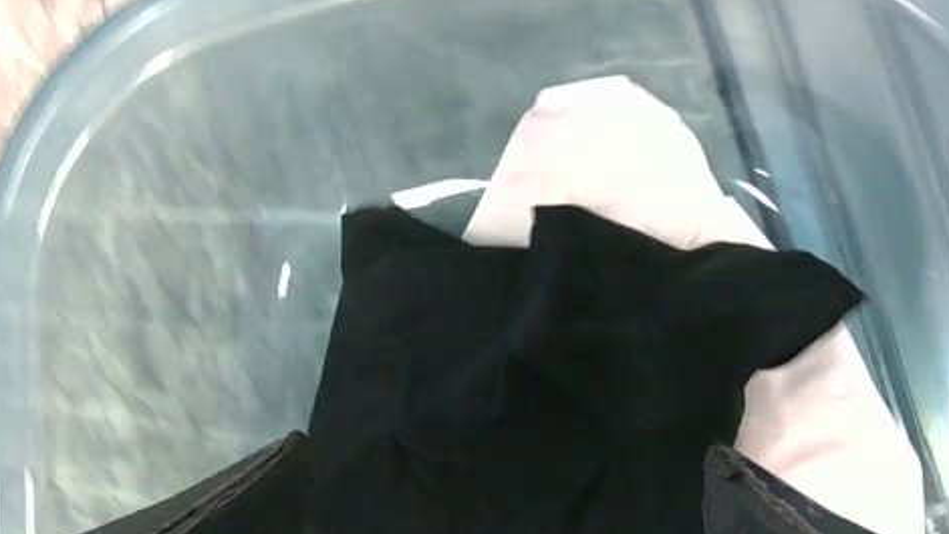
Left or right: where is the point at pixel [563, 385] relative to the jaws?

I'm going with right.

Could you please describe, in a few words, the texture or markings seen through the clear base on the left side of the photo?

Blurry, mottled streaks

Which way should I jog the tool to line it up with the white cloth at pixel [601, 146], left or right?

Confirmed: right.

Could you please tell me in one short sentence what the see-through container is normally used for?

It is normally used for holding or storing things.

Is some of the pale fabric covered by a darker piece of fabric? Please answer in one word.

Yes

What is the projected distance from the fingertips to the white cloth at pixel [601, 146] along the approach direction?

113 millimetres in the pointing direction.

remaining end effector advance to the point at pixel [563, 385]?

50 millimetres forward.

